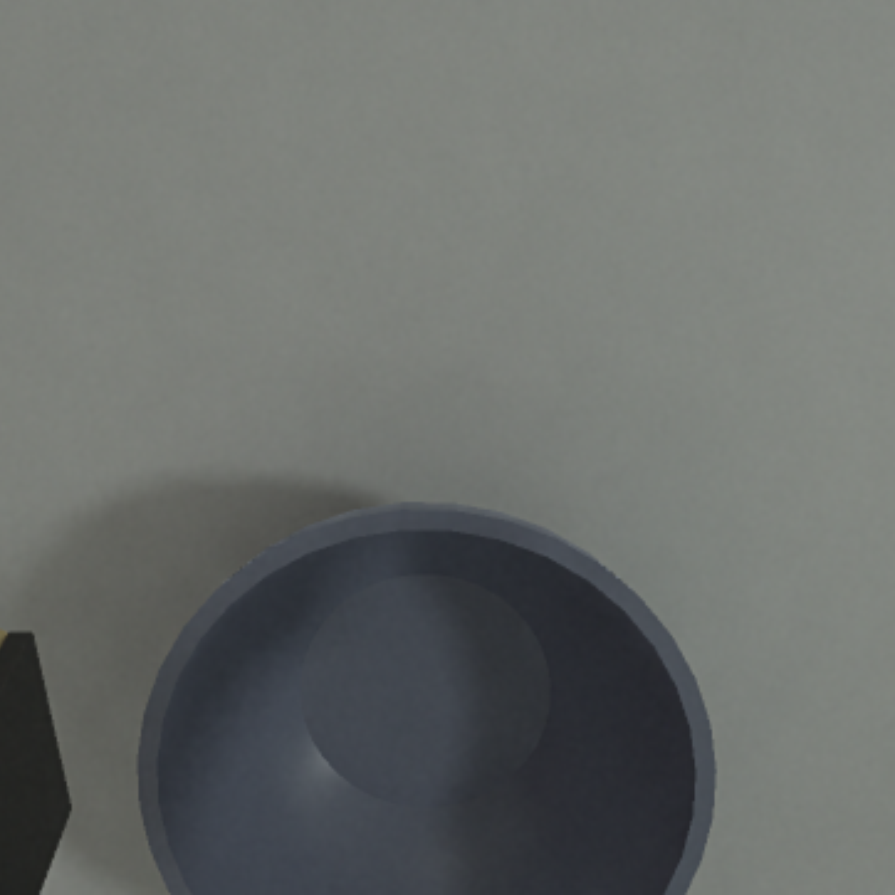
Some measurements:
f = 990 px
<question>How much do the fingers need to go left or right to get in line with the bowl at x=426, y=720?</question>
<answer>Approximately 0.006 m left.</answer>
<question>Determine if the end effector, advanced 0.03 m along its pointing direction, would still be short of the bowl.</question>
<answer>Yes</answer>
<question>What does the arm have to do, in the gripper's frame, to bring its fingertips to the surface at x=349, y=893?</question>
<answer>To get to the surface at x=349, y=893: 0.019 m left, 0.081 m down and 0.042 m forward.</answer>
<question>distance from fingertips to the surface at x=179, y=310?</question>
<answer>Around 0.100 m to the surface at x=179, y=310.</answer>
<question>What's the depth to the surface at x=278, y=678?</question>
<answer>Around 0.176 m.</answer>
